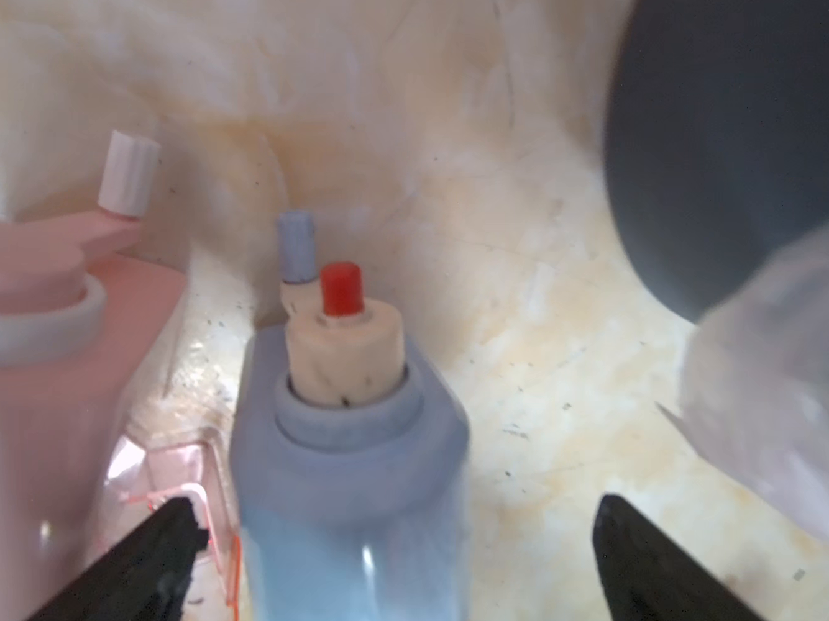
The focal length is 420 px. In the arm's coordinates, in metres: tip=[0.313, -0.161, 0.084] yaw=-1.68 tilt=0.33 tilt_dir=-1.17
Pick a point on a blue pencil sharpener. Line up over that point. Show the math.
Blue pencil sharpener: at (344, 495)
Where the gripper would land: (392, 518)
Error right in the image ≈ -0.012 m
Error up in the image ≈ 0.018 m
Image right, in the arm's axes = (cos(yaw), sin(yaw)) = (cos(-1.68), sin(-1.68)) = (-0.109, -0.994)
Image up, in the arm's axes = (-sin(yaw), cos(yaw)) = (0.994, -0.109)
Move = error right × image right + error up × image up = -0.012 × (-0.109, -0.994) + 0.018 × (0.994, -0.109) = (0.019, 0.010) m
New position = tip + move = (0.313, -0.161) + (0.019, 0.010) = (0.332, -0.151) m
Distance to move = √(0.019² + 0.010²) = 0.021 m
Lined up already (within 0.02 m)? 0.021 ≥ 0.02, so no
